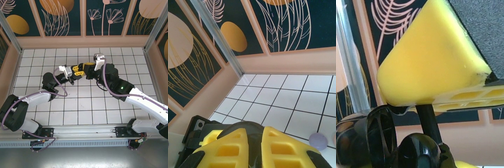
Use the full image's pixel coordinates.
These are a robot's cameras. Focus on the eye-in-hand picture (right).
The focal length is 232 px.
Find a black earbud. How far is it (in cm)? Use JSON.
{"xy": [428, 117], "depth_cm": 8.9}
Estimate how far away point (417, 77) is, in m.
0.08
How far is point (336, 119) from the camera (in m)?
0.75
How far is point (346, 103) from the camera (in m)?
0.80
